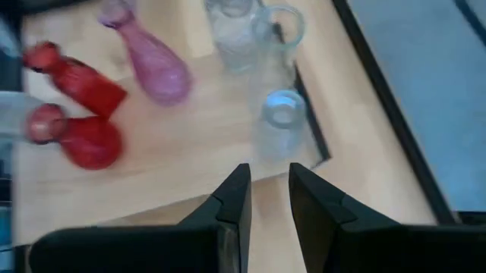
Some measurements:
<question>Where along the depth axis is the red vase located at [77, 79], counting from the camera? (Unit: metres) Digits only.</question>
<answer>0.286</answer>
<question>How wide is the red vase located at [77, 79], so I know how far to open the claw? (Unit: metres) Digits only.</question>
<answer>0.042</answer>
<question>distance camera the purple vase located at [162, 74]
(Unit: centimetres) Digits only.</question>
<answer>30.6</answer>
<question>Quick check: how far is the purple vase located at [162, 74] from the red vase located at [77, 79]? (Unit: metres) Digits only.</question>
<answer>0.097</answer>
